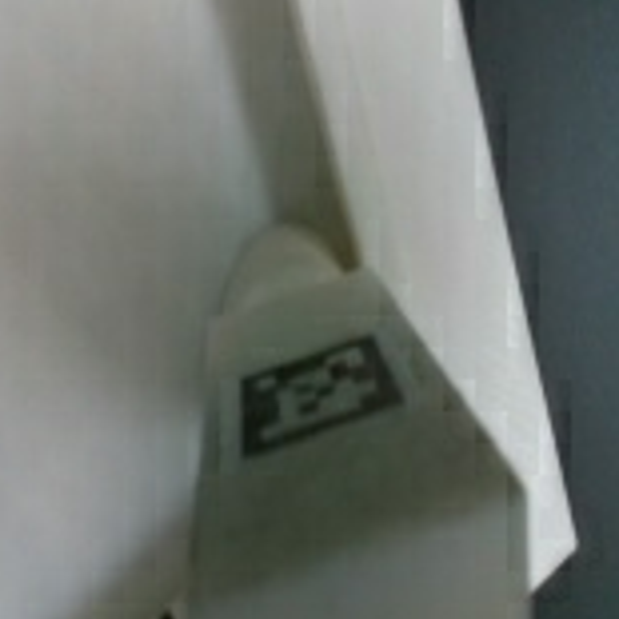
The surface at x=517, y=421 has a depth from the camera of 5 inches.
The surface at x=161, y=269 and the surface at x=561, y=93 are 4 inches apart.
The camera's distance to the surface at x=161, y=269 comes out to 6 inches.
